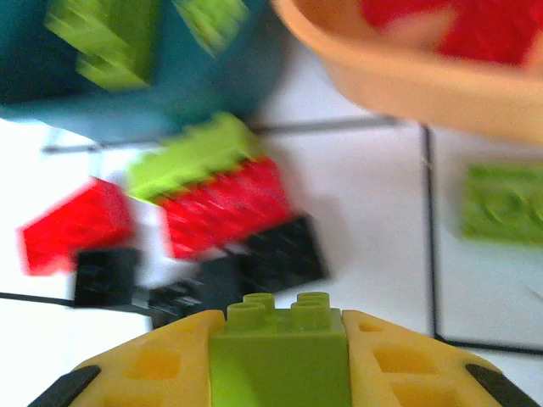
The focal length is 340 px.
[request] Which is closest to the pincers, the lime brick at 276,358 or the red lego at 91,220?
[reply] the lime brick
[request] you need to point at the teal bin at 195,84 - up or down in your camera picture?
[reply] up
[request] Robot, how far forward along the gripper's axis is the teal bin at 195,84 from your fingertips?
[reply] roughly 6.3 centimeters
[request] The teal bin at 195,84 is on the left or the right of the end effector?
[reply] left
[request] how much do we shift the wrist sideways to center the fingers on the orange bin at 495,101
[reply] 6.5 centimeters right
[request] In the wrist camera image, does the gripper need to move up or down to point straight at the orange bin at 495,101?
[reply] up
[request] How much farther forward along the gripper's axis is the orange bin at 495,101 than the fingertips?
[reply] roughly 3.5 centimeters
